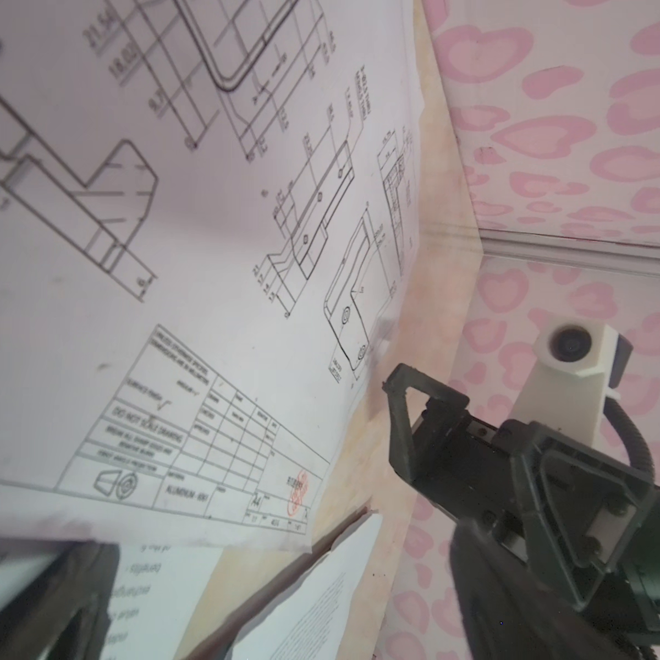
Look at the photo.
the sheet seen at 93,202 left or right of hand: Left.
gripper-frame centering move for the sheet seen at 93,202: Left: 1.4 inches / up: 3.0 inches.
